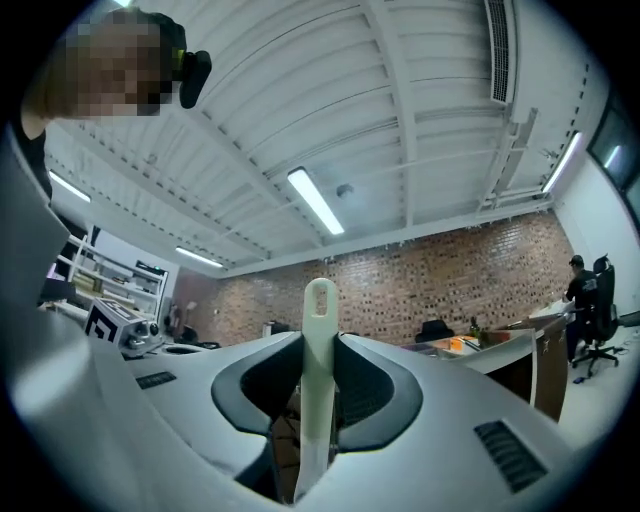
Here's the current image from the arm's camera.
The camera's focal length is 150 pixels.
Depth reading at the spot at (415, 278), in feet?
Estimated at 9.2 feet.
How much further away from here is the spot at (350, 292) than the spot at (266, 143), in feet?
Roughly 4.1 feet farther from the camera.
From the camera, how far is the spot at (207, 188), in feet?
About 9.4 feet from the camera.
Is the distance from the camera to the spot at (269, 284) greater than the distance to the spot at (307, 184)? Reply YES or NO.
YES.
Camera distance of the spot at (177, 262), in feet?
Maybe 16.2 feet.
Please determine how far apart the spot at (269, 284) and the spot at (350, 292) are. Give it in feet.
9.1 feet
